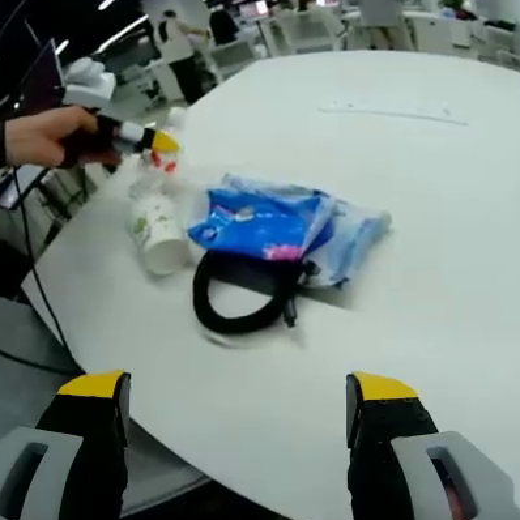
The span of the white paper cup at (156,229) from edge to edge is 5.4cm.
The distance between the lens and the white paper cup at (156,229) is 30.5cm.
